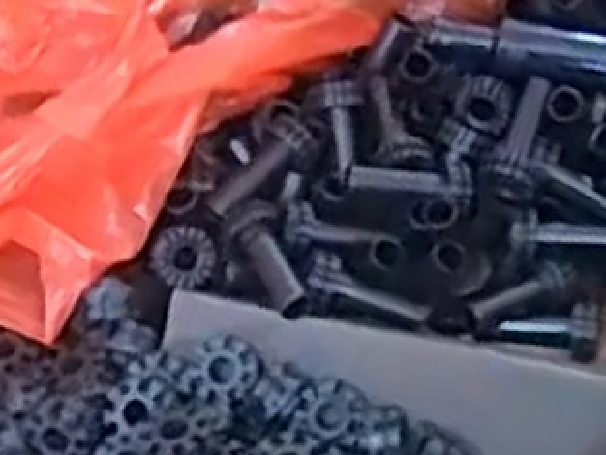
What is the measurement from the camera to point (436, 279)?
16.42 inches

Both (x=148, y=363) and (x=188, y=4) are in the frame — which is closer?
(x=148, y=363)

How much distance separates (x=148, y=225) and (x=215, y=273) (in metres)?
0.025

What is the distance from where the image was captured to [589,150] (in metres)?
0.423

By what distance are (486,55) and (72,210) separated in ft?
0.450

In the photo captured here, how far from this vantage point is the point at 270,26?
41.3cm

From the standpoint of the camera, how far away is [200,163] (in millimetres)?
428

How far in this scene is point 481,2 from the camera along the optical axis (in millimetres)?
452

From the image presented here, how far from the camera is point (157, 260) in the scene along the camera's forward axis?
16.20 inches

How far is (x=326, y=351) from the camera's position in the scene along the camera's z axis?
15.49 inches

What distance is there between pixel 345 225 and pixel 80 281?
8.3 cm

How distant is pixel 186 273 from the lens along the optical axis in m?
0.410

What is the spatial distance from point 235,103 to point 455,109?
7.0 cm

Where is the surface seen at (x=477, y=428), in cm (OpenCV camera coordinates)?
(5.0, 5.8, 39.4)

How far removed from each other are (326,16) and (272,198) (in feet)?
0.194

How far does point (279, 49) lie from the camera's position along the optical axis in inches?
16.46

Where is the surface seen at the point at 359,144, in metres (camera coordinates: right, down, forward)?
(0.017, -0.026, 0.425)

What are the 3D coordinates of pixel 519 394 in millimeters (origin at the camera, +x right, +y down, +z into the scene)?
(63, 48, 395)

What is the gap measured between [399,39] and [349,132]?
3.5cm
